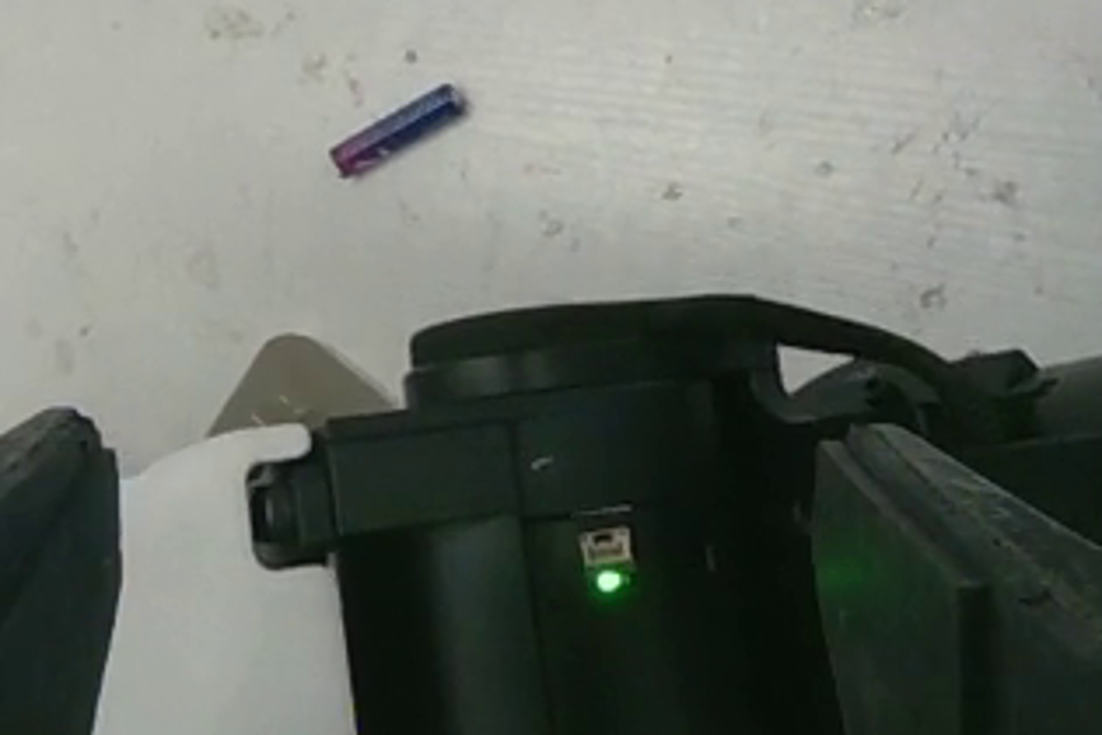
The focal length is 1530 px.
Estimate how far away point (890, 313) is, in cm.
41.2
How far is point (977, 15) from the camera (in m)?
0.41
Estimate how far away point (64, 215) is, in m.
0.51
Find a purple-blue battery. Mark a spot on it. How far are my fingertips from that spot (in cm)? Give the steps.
Where the fingertips would meet: at (462, 440), depth ≈ 14.9 cm
Purple-blue battery: at (393, 127), depth ≈ 46.1 cm
Ahead = object depth − fingertip depth = 46.1 − 14.9 = 31.2 cm
Right of the fingertips ≈ -2.7 cm
Down from the fingertips ≈ -5.6 cm
Distance = √(ahead² + right² + down²) = √(31.2² + (-2.7)² + (-5.6)²) = 31.8 cm
